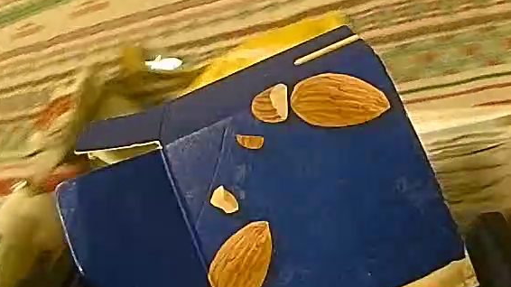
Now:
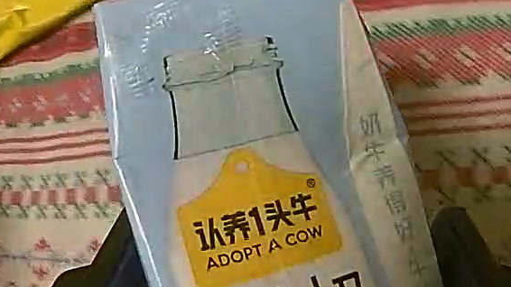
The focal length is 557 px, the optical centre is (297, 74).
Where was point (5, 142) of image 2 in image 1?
hidden
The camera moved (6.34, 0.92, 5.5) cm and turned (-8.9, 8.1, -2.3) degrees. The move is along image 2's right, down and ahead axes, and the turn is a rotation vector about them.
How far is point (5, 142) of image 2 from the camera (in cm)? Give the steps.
Same point in image 1: hidden, so can't triangulate
Depth by eye ≈ 22.1 cm
